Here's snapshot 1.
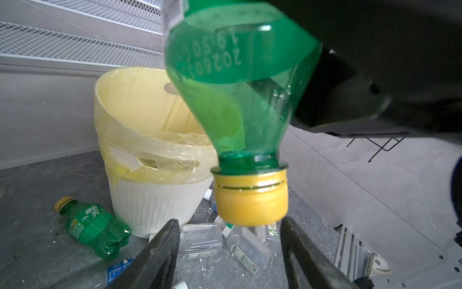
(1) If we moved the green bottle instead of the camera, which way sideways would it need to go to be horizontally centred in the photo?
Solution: Right.
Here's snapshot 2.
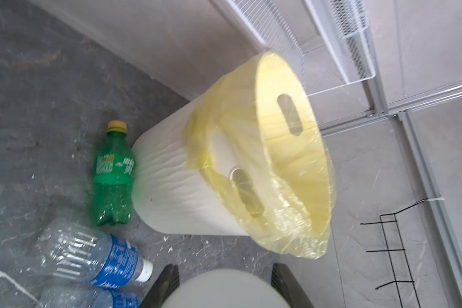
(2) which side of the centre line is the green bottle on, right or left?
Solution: Left.
